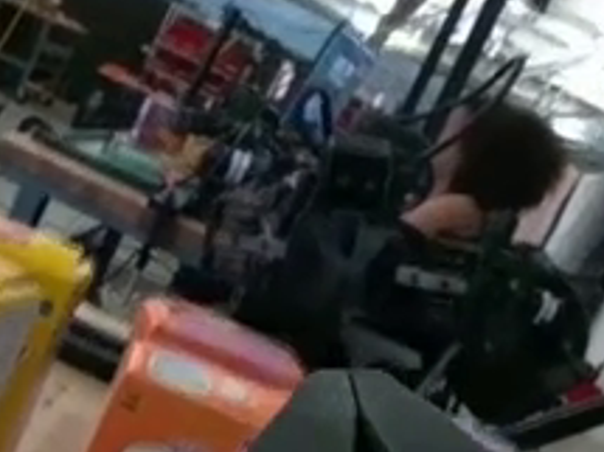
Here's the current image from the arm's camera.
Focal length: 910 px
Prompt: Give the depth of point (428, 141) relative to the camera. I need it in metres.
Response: Approximately 0.71 meters

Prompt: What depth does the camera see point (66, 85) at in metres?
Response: Approximately 5.31 meters

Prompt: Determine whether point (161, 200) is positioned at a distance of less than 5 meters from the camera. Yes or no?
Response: Yes

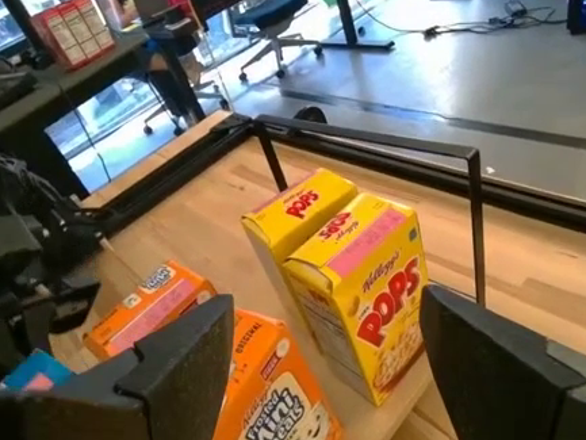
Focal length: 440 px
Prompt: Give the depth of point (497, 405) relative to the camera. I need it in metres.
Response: Approximately 0.07 meters

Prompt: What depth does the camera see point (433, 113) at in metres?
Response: Approximately 2.45 meters

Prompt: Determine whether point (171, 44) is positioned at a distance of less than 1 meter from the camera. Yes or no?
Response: No

